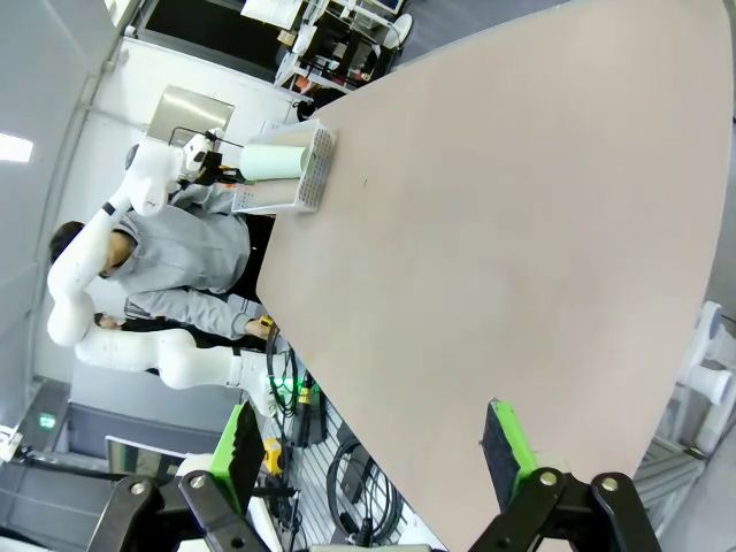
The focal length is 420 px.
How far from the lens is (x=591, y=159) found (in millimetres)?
324

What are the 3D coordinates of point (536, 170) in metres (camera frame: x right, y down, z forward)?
(0.166, -0.118, 0.381)

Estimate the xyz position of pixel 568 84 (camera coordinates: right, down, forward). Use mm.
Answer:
(204, -211, 358)

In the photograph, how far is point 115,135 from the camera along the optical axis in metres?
3.593

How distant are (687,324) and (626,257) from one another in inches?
2.99

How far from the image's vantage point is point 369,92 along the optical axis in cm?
82.6

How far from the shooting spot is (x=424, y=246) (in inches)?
20.63

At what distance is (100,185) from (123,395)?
230.3cm

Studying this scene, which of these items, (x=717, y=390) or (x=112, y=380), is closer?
(x=717, y=390)

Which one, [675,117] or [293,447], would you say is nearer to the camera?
[675,117]

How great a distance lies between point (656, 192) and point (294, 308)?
2.467 feet

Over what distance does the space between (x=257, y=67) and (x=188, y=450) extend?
4565 millimetres

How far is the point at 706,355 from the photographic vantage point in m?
0.313

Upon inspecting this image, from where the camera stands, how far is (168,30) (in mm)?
3577

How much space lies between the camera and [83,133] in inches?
134.91

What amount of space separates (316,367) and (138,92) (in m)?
4.335

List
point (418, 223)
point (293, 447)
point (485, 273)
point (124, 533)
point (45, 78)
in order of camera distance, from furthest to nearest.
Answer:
point (45, 78)
point (293, 447)
point (418, 223)
point (485, 273)
point (124, 533)

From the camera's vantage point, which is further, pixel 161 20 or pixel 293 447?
pixel 161 20

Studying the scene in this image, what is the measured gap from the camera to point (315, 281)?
2.706 feet

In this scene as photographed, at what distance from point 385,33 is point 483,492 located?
3.672 m

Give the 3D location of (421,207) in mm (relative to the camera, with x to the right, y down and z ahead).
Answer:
(70, -111, 552)

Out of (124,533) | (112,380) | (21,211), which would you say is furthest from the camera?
(112,380)

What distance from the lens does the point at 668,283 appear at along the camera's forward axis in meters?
0.243
